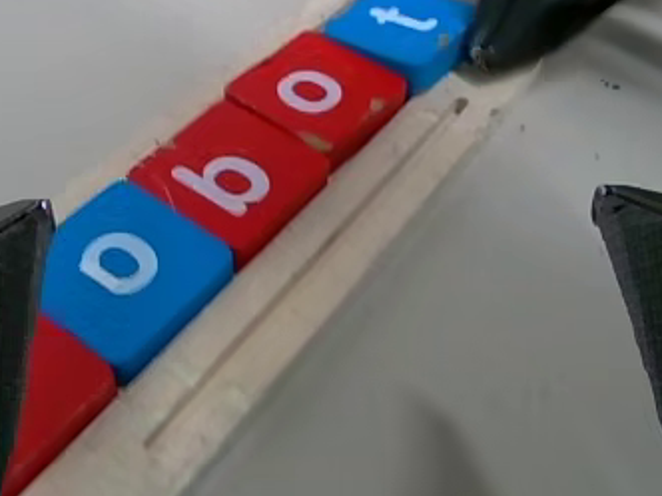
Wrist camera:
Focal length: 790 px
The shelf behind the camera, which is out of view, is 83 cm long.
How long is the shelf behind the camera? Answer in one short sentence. The shelf is 83 cm long.
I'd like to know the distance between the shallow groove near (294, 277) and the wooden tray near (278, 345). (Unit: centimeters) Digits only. 1.5
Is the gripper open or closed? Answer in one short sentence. The gripper is open.
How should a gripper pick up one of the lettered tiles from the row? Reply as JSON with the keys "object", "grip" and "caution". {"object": "lettered tile", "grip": "grasp it by the two exposed sides that don't touch its neighbours, then lift straight up", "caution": "avoid knocking the tiles packed in next to it"}
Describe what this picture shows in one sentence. Red and blue tiles with white letters sit in a row on a pale wooden holder on a light surface, with dark gripper fingers at the left and right edges.
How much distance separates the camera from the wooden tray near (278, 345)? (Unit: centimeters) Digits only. 13.8
